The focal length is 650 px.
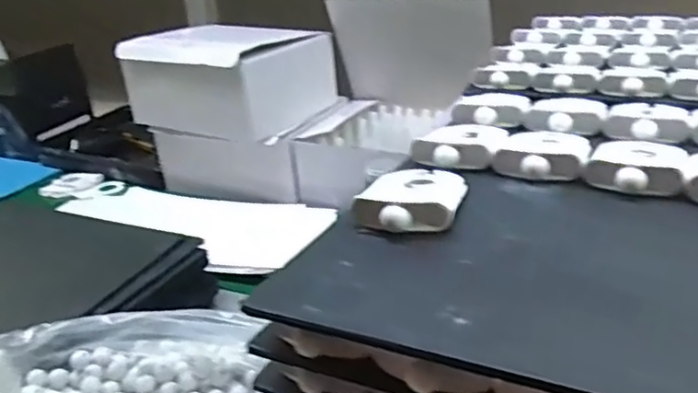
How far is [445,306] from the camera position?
298 mm

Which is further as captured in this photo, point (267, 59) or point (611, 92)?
point (267, 59)

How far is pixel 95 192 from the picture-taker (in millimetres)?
1043

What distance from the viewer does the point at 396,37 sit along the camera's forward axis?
3.191ft

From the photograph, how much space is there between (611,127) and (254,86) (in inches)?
19.56

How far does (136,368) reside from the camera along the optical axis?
0.565 m

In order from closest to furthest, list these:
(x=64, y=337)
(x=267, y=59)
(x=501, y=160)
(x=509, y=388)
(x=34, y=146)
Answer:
(x=509, y=388)
(x=501, y=160)
(x=64, y=337)
(x=267, y=59)
(x=34, y=146)

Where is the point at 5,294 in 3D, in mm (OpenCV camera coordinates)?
(-503, 143, 978)

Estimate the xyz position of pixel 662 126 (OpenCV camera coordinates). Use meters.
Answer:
(0.220, -0.049, 0.446)

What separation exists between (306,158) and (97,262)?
1.495 ft

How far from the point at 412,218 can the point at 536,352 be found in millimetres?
116

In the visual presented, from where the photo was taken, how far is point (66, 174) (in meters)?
1.146

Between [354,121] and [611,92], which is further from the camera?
[354,121]

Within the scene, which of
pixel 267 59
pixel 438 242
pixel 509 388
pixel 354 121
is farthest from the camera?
pixel 354 121

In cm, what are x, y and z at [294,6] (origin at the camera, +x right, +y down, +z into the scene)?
(-10.8, -38.1, 131.8)

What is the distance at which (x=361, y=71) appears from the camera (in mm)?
995

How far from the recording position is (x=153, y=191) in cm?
112.7

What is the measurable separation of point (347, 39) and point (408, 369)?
74.2 centimetres

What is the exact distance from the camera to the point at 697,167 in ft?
1.304

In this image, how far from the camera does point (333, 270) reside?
32.8cm

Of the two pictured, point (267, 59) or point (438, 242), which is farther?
point (267, 59)

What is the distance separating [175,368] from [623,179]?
1.300 ft

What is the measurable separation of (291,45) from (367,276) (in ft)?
2.006
